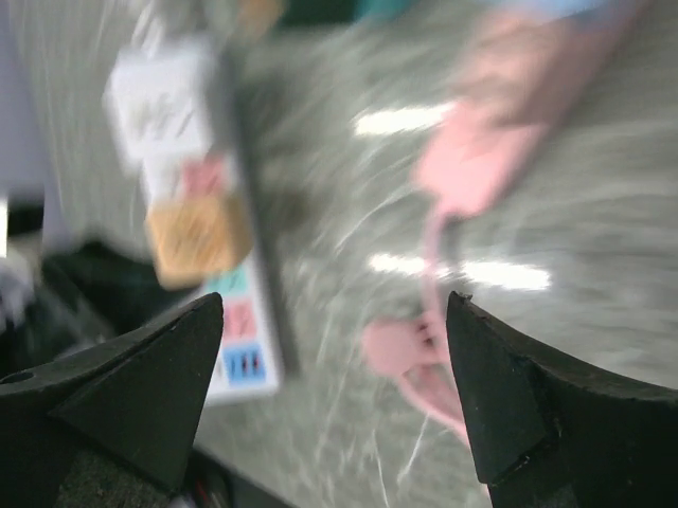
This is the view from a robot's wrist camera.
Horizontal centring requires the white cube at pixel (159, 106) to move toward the right.
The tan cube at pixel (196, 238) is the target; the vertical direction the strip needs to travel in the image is up.
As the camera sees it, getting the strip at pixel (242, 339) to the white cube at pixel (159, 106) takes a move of 32 mm left, 170 mm up and 88 mm back.
